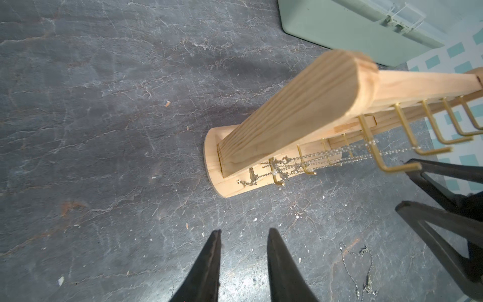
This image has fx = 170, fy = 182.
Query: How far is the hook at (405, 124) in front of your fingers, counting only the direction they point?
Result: About 1.3 in
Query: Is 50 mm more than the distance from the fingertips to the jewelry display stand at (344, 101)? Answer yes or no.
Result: No
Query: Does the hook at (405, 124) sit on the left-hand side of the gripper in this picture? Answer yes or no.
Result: No
